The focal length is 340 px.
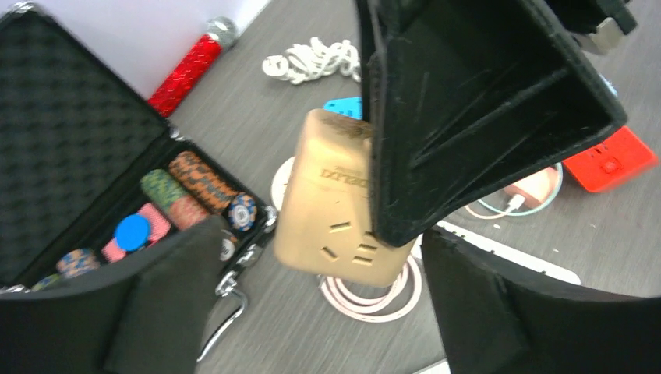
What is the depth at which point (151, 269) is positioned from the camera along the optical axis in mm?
87

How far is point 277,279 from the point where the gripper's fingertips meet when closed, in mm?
285

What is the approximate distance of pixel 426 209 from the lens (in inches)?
4.63

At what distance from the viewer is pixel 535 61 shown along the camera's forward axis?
0.087 m

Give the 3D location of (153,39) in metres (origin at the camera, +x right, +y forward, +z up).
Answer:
(-0.268, 0.507, 0.226)

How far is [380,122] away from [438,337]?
323mm

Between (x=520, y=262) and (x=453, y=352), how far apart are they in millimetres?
268

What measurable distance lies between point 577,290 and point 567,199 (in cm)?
37.3

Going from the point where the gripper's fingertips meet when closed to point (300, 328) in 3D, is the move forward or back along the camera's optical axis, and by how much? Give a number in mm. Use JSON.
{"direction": "forward", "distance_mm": 234}

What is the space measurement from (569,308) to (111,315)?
89 millimetres

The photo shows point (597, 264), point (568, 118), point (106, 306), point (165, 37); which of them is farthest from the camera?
point (165, 37)

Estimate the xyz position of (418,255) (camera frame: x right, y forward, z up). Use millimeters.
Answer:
(96, 364, -74)

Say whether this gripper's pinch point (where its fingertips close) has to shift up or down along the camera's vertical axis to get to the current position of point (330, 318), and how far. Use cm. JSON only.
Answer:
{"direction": "down", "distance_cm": 13.0}

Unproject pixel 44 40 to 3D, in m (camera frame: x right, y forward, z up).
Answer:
(-0.301, 0.351, 0.155)

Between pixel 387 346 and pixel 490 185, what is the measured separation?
303 mm

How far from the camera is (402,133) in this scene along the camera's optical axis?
0.332 ft

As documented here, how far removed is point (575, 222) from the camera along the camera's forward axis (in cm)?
36.9

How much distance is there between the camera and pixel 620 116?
0.273 feet

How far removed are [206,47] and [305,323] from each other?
459 millimetres

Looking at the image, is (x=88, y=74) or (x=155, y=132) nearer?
(x=88, y=74)

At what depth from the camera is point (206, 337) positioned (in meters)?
0.399

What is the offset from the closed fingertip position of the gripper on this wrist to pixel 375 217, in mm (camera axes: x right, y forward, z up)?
(20, -25, 7)

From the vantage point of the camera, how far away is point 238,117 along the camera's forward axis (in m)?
0.524

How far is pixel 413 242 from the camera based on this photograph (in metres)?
0.137

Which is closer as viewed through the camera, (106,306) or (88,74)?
(106,306)

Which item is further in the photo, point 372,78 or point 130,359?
point 372,78

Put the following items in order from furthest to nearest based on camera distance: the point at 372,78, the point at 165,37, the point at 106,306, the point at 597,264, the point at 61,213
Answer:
the point at 165,37
the point at 61,213
the point at 597,264
the point at 372,78
the point at 106,306
